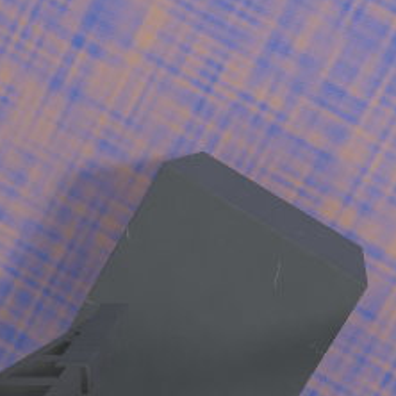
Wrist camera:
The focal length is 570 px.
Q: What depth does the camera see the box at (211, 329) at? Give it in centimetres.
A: 20.1 cm
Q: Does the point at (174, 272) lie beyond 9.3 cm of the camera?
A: yes
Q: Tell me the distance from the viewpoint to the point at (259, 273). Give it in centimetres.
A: 19.4 cm
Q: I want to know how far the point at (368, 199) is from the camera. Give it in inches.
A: 9.3 in
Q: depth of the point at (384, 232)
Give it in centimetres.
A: 23.7 cm
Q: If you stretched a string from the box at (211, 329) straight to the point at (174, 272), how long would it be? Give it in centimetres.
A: 2.3 cm
